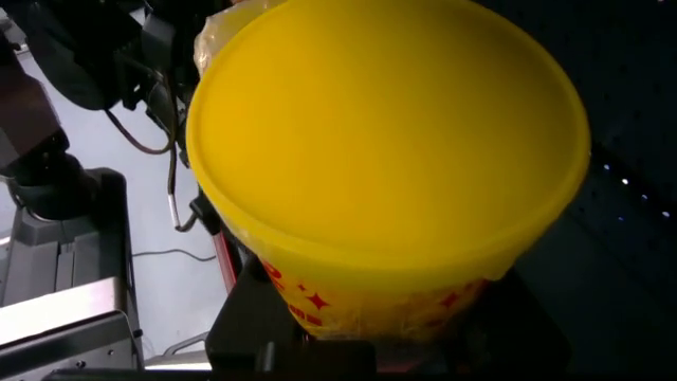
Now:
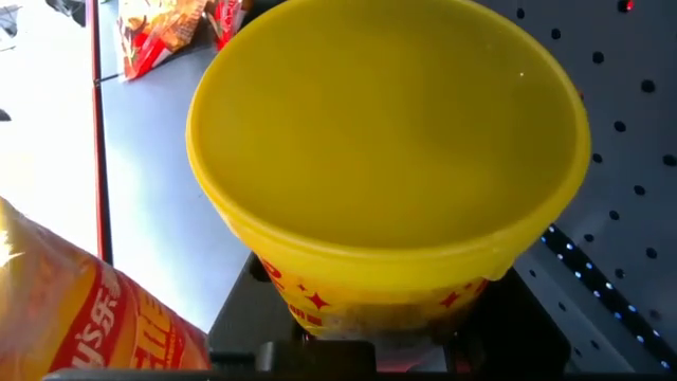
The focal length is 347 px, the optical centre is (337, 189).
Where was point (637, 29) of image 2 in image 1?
out of view
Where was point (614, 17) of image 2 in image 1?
out of view
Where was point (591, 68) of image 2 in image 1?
out of view
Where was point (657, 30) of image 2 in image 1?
out of view
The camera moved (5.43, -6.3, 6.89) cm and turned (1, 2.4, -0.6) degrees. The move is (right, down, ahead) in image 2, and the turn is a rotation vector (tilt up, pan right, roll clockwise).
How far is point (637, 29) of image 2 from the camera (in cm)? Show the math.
Same point in image 1: out of view, so can't triangulate
Depth by eye ≈ 14.3 cm
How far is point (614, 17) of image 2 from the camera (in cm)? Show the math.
Same point in image 1: out of view, so can't triangulate
Depth by eye ≈ 14.9 cm
